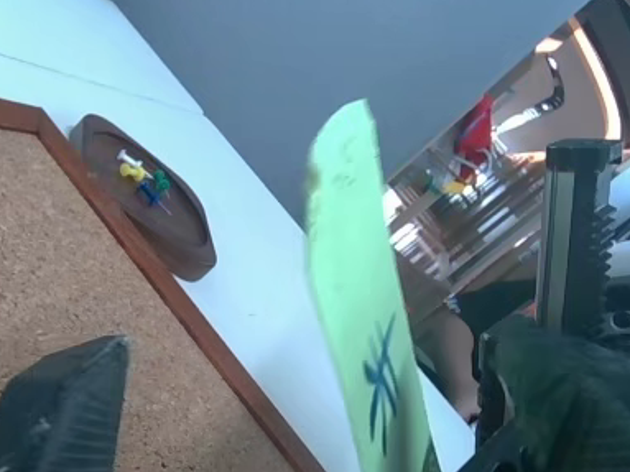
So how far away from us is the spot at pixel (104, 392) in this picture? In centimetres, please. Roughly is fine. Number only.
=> 9
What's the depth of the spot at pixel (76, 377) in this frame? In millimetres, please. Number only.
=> 78
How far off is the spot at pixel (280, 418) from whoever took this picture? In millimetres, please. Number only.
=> 268
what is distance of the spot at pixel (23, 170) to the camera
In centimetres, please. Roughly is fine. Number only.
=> 24
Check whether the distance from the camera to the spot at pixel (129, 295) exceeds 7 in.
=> Yes
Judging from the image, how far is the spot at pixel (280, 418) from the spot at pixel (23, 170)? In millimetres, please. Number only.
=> 143
